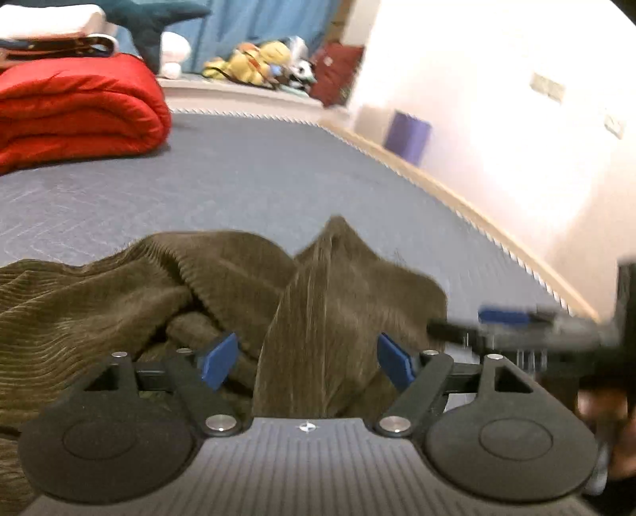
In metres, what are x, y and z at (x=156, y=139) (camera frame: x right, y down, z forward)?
(-0.377, -0.305, 0.611)

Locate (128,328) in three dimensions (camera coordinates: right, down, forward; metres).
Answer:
(-0.139, 0.049, 0.191)

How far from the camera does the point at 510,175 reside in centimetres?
106.5

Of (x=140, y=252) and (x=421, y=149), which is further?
(x=421, y=149)

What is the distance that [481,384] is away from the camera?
7.1cm

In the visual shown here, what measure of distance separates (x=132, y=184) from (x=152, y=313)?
16.72 inches

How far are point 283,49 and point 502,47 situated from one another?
1109 mm

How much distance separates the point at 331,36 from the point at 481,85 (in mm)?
1184

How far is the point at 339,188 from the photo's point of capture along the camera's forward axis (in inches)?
29.33

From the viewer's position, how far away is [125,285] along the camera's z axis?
0.829 feet

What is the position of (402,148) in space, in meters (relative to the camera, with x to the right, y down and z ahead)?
(0.444, -0.557, 1.313)

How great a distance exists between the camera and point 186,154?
68.9 centimetres

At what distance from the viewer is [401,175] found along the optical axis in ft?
3.449

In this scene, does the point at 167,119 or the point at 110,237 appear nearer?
the point at 110,237

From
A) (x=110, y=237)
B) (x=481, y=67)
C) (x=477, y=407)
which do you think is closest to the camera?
(x=477, y=407)

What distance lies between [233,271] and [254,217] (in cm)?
27.9

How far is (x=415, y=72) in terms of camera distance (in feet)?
4.373

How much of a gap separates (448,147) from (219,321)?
145.3 centimetres

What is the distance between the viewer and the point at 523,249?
2.410ft

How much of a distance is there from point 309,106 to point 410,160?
58.0 centimetres

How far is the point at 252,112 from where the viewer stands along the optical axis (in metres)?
1.244

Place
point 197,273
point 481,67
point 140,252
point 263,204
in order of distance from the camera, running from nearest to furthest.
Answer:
point 197,273
point 140,252
point 263,204
point 481,67

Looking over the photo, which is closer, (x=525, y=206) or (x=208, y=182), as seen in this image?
(x=208, y=182)
